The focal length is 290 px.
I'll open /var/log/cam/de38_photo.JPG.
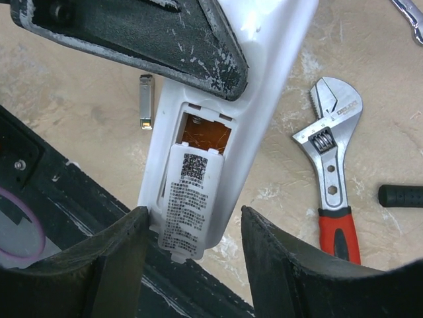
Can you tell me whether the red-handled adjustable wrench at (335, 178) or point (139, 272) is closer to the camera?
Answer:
point (139, 272)
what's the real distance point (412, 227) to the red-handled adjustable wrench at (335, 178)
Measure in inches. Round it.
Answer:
3
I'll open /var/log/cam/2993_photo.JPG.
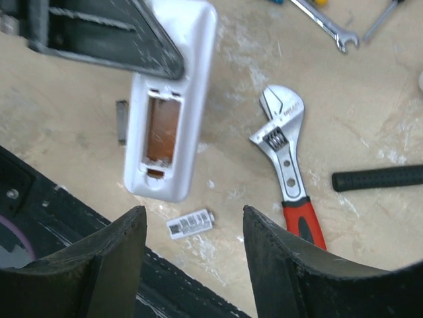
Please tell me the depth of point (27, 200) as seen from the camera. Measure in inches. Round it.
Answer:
15
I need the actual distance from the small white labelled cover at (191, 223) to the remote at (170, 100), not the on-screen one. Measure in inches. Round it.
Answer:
8
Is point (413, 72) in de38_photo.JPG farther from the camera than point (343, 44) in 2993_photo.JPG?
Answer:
no
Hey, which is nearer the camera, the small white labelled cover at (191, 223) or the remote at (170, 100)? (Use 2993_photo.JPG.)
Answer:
remote
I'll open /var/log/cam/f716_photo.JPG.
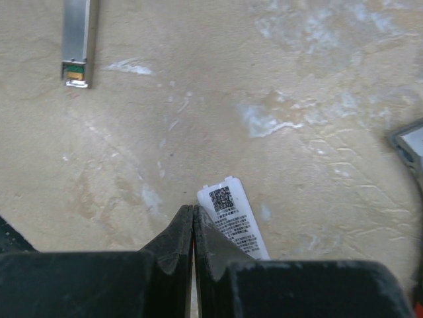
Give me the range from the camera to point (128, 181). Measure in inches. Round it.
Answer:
6
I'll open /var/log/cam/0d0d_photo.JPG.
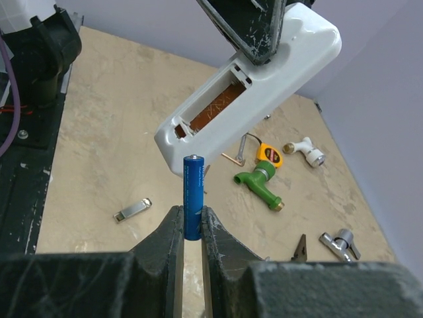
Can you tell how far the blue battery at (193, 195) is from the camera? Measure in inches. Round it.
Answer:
5
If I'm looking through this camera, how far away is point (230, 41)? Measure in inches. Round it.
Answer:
7
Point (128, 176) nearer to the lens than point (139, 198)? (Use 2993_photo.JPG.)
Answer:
yes
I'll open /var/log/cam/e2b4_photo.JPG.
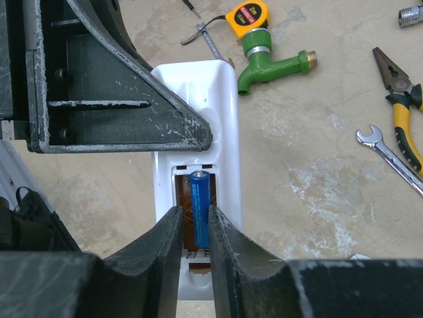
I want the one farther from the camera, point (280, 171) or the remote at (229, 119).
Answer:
point (280, 171)
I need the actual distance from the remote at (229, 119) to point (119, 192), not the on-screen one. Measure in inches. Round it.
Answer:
12
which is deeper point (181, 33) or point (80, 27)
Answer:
point (181, 33)
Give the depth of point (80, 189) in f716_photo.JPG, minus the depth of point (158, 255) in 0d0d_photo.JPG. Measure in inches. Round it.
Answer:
3
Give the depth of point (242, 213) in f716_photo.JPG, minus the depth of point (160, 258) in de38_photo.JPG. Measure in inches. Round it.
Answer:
-7
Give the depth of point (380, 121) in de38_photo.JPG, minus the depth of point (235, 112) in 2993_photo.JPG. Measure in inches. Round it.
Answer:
-2
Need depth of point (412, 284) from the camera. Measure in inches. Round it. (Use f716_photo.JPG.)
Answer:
6
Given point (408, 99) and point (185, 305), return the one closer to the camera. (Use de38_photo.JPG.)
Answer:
point (408, 99)
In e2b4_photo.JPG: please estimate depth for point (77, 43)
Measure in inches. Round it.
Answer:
6
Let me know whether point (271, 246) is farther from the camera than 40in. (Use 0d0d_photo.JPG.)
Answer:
no
